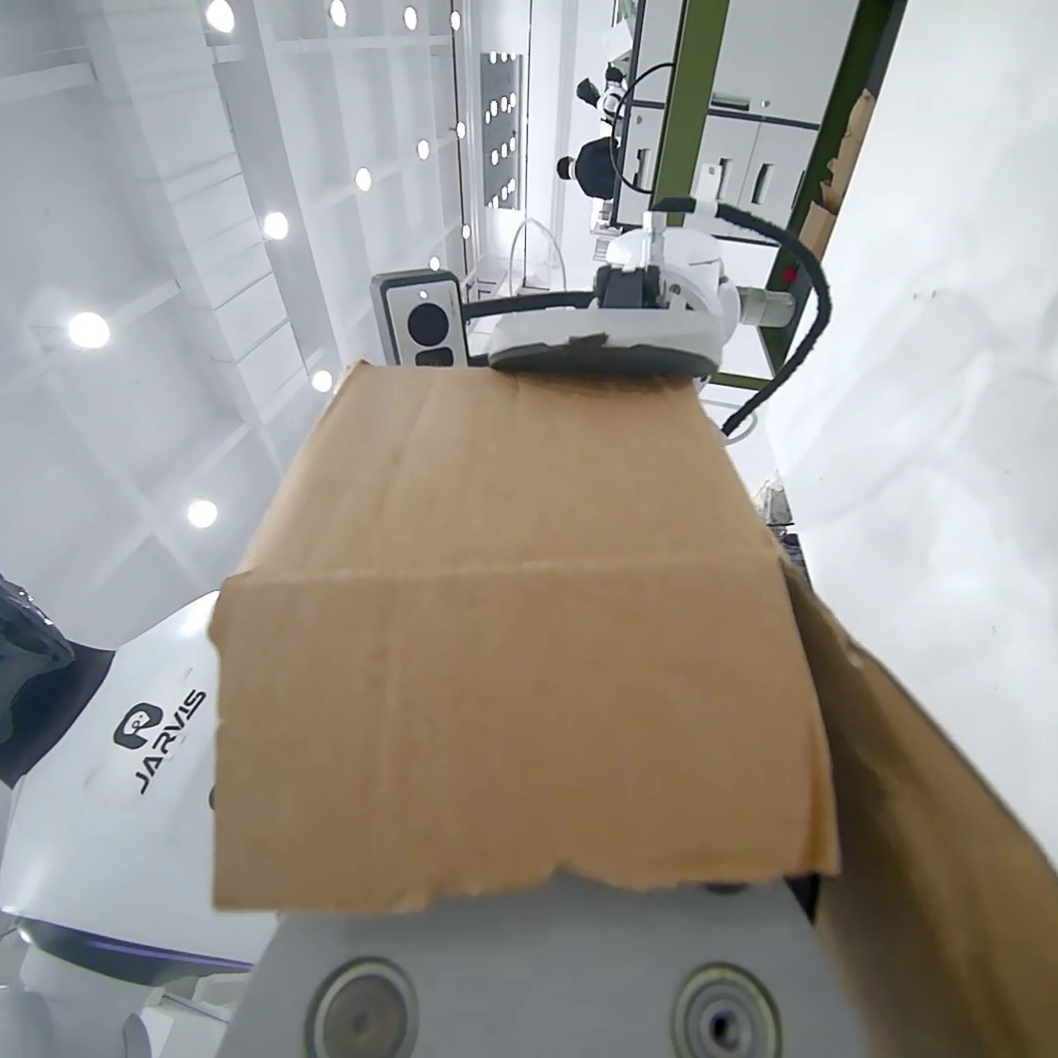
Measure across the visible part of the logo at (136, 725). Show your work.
True span ≈ 3.2 cm
Endpoints: (123, 746), (152, 704)
Apparent span = √((152 − 123)² + (746 − 704)²) = 51 px
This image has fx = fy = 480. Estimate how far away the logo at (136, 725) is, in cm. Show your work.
Distance from the camera = focal length × true span / apparent span = 480 × 3.2 / 51 = 30.1 cm
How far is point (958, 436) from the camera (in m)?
0.27
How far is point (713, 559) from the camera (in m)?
0.07
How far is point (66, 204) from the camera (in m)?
2.61
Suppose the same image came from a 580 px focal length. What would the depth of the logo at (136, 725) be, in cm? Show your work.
Distance from the camera = focal length × true span / apparent span = 580 × 3.2 / 51 = 36.4 cm
